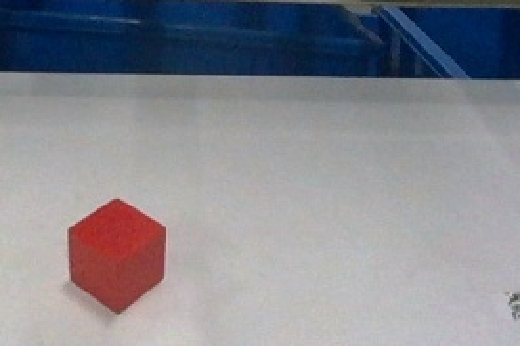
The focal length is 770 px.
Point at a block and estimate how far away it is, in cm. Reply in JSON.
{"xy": [117, 253], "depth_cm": 36.2}
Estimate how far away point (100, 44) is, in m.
0.854
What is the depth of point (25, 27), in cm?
84.2
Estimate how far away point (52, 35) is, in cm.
84.7
